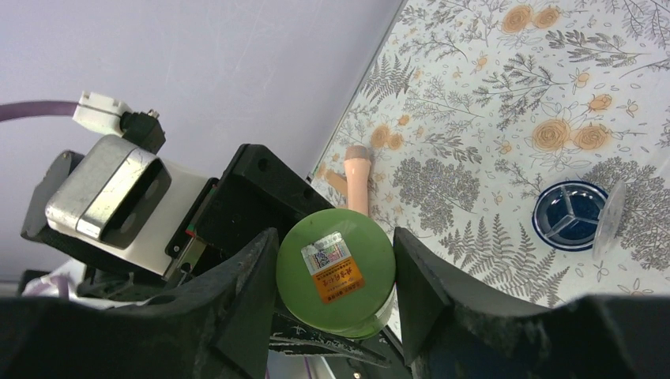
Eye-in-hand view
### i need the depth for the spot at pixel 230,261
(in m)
0.104

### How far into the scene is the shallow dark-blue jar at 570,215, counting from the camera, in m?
0.357

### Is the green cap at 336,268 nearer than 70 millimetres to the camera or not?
No

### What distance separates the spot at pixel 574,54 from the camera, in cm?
39.7

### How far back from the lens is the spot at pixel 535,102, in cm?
41.9

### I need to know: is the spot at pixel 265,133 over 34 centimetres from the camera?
Yes

